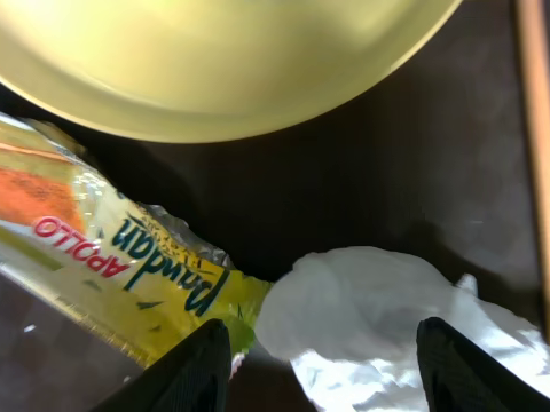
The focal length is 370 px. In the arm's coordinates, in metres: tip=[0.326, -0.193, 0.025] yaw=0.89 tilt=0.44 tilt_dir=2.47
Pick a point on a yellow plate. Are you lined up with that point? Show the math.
Yellow plate: at (204, 57)
Spot straight below the gripper: (316, 331)
Error right in the picture ~ -0.038 m
Error up in the picture ~ 0.081 m
Picture right, in the arm's axes = (cos(yaw), sin(yaw)) = (cos(0.89), sin(0.89)) = (0.629, 0.777)
Picture up, in the arm's axes = (-sin(yaw), cos(yaw)) = (-0.777, 0.629)
Move = error right * picture right + error up * picture up = -0.038 * (0.629, 0.777) + 0.081 * (-0.777, 0.629) = (-0.087, 0.021) m
Target = tip + move = (0.326, -0.193) + (-0.087, 0.021) = (0.239, -0.172) m
Distance to move = sqrt((-0.087)**2 + 0.021**2) = 0.089 m
Lined up (within 0.02 m)? 0.089 >= 0.02, so no
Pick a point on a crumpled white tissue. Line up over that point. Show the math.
Crumpled white tissue: at (364, 309)
Spot straight below the gripper: (316, 331)
Error right in the picture ~ 0.013 m
Error up in the picture ~ 0.006 m
Picture right, in the arm's axes = (cos(yaw), sin(yaw)) = (cos(0.89), sin(0.89)) = (0.629, 0.777)
Picture up, in the arm's axes = (-sin(yaw), cos(yaw)) = (-0.777, 0.629)
Move = error right * picture right + error up * picture up = 0.013 * (0.629, 0.777) + 0.006 * (-0.777, 0.629) = (0.004, 0.014) m
Target = tip + move = (0.326, -0.193) + (0.004, 0.014) = (0.330, -0.179) m
Distance to move = sqrt(0.004**2 + 0.014**2) = 0.015 m
Already lined up (within 0.02 m)? 0.015 < 0.02, so yes
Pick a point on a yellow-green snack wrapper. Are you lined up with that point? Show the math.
Yellow-green snack wrapper: at (123, 258)
Spot straight below the gripper: (316, 331)
Error right in the picture ~ -0.063 m
Error up in the picture ~ 0.016 m
Picture right, in the arm's axes = (cos(yaw), sin(yaw)) = (cos(0.89), sin(0.89)) = (0.629, 0.777)
Picture up, in the arm's axes = (-sin(yaw), cos(yaw)) = (-0.777, 0.629)
Move = error right * picture right + error up * picture up = -0.063 * (0.629, 0.777) + 0.016 * (-0.777, 0.629) = (-0.052, -0.039) m
Target = tip + move = (0.326, -0.193) + (-0.052, -0.039) = (0.274, -0.232) m
Distance to move = sqrt((-0.052)**2 + (-0.039)**2) = 0.065 m
Lined up (within 0.02 m)? 0.065 >= 0.02, so no
